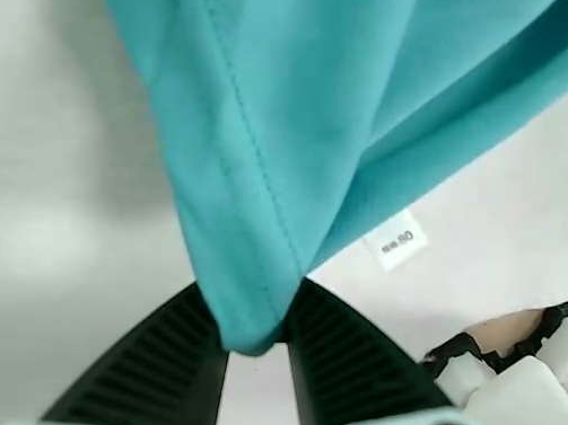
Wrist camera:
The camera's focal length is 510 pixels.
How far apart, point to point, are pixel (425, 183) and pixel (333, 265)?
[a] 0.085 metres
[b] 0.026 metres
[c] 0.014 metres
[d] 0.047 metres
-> d
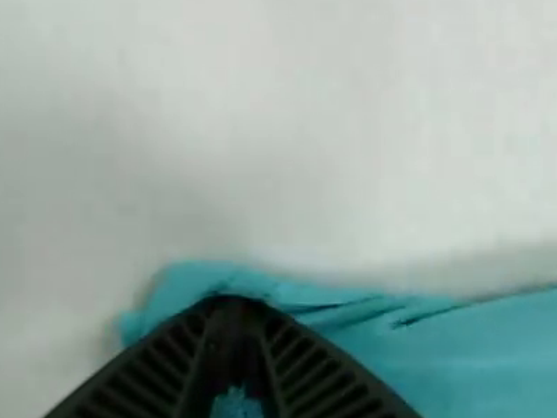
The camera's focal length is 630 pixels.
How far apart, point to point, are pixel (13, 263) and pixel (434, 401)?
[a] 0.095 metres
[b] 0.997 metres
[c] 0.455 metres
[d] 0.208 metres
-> a
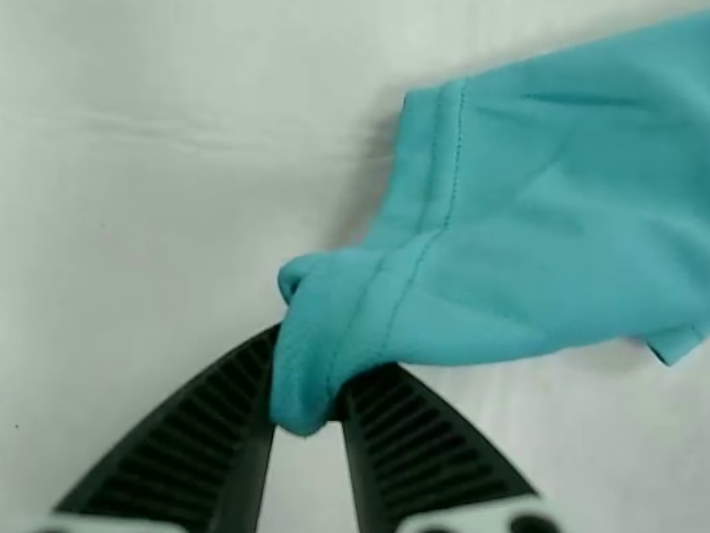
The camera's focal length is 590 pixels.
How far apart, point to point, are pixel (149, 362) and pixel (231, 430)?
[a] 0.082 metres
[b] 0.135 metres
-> b
